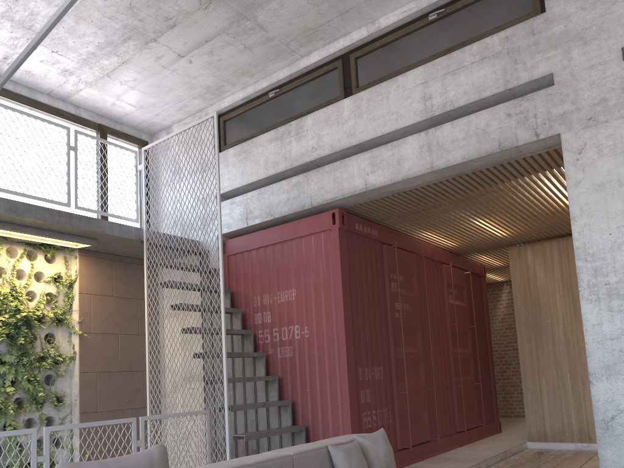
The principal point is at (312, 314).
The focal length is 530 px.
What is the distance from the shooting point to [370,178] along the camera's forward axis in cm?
578

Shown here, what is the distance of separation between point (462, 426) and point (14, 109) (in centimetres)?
720

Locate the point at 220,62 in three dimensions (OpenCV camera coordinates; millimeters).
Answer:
(-1110, -3051, 6469)

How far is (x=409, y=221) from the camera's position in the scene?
23.2 ft

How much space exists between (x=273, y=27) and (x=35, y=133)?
333cm

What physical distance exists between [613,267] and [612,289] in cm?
18

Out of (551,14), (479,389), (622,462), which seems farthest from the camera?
(479,389)

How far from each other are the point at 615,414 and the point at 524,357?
4320 millimetres

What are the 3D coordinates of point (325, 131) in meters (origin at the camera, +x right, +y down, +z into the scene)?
(0.15, -2.12, 6.19)

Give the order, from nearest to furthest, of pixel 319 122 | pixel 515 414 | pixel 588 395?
pixel 319 122 → pixel 588 395 → pixel 515 414

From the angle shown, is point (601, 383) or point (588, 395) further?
point (588, 395)

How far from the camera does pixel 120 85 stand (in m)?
6.82

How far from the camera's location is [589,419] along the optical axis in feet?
25.7

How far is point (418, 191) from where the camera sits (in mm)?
5929

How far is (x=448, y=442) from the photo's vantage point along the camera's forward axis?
7843 mm

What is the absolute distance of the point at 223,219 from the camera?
715 centimetres

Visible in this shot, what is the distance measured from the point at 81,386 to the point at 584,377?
702 cm

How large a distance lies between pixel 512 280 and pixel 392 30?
14.7 ft

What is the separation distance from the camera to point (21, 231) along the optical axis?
18.9 feet

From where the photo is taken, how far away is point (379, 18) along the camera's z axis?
5.83 metres

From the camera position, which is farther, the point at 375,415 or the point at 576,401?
the point at 576,401

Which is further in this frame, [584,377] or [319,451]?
[584,377]

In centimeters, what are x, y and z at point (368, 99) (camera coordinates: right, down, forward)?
(62, -236, 586)
